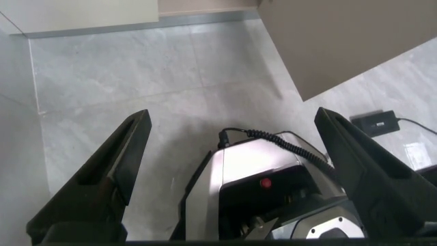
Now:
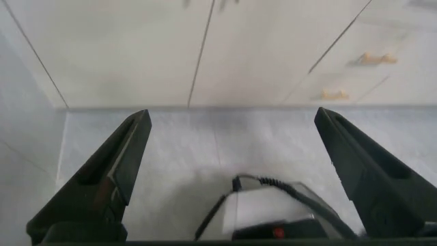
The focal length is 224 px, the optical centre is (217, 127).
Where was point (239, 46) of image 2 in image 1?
out of view
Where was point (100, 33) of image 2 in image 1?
out of view
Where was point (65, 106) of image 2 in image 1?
[20, 32]
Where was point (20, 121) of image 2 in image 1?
out of view
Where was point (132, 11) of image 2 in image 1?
out of view
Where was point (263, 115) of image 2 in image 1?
[247, 26]
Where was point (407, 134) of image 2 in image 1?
hidden
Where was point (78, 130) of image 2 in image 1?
[46, 59]
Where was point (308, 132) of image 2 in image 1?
hidden
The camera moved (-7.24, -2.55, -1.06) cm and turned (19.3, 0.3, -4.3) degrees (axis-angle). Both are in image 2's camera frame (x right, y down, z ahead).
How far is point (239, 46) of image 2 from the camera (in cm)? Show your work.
Same point in image 1: out of view, so can't triangulate
Depth ≈ 61.6 cm
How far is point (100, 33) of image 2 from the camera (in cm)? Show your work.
Same point in image 1: out of view, so can't triangulate
Depth ≈ 50.3 cm
